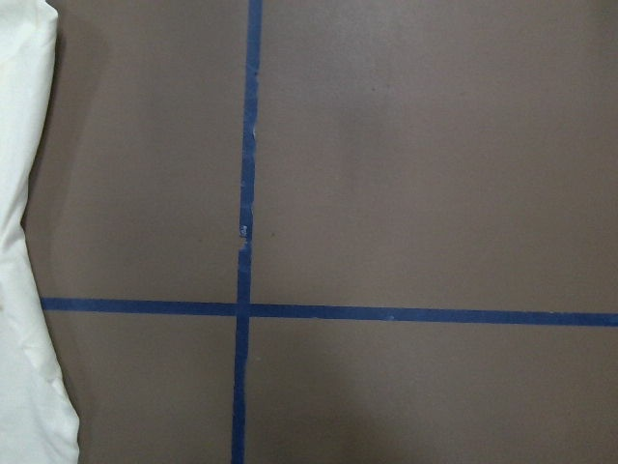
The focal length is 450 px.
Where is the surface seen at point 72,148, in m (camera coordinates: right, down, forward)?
(-0.176, -0.061, 0.332)

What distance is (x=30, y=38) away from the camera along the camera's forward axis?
32.3 centimetres

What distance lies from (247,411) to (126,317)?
11.5 cm

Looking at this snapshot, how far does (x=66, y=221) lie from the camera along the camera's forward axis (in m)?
0.334

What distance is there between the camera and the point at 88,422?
13.36 inches

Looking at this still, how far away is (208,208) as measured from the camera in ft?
1.090

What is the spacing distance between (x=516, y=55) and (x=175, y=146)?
0.848 feet

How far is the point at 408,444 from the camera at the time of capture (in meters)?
0.338

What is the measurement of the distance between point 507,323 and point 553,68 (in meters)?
0.191

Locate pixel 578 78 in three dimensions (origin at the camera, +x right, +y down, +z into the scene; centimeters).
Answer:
(19.6, -11.1, 32.5)

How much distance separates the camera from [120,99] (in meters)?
0.330

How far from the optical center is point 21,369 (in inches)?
13.01

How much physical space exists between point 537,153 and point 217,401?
0.302 m

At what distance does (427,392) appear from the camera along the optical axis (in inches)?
13.25

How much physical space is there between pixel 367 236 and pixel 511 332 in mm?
129

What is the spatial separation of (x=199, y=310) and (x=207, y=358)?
3.6cm

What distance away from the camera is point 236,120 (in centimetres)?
32.9

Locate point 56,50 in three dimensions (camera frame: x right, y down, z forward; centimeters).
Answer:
(-18.7, -13.3, 32.9)
